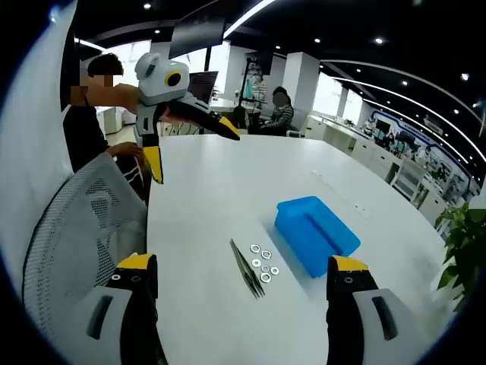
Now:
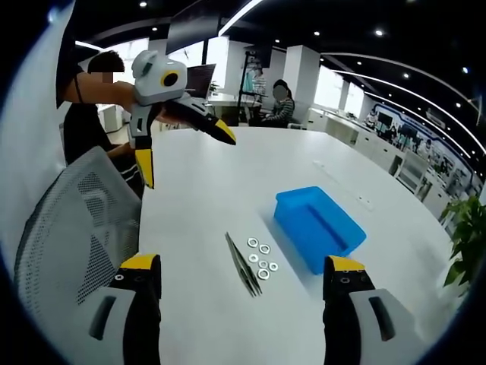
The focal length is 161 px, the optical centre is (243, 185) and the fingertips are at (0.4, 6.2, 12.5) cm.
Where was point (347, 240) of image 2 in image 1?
[343, 247]
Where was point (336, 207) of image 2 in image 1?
[333, 216]
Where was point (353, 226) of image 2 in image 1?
[349, 234]
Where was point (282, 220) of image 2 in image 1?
[283, 228]
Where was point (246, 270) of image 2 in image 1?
[250, 274]
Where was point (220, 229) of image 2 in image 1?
[224, 236]
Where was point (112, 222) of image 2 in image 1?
[115, 222]
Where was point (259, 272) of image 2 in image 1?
[261, 276]
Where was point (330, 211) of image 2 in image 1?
[327, 220]
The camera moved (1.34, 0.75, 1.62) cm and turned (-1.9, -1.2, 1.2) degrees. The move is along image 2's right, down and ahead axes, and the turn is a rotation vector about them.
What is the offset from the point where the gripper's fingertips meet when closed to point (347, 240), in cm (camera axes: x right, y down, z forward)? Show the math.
Match in image 1: (343, 247)
Lens distortion: too large to triangulate
Estimated depth ≈ 25.9 cm
Right of the camera ≈ 20.8 cm
Down from the camera ≈ 11.0 cm
From the fingertips = (right, down, depth) − fingertips = (20.8, 11.0, 25.9) − (0.4, 6.2, 12.5) = (20.4, 4.8, 13.4) cm
Between the fingers? no
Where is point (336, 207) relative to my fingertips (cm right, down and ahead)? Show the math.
Match in image 1: (333, 216)
Lens distortion: too large to triangulate
Estimated depth ≈ 29.3 cm
Right of the camera ≈ 19.3 cm
Down from the camera ≈ 4.7 cm
From the fingertips = (right, down, depth) − fingertips = (19.3, 4.7, 29.3) − (0.4, 6.2, 12.5) = (18.9, -1.5, 16.8) cm
Between the fingers? no
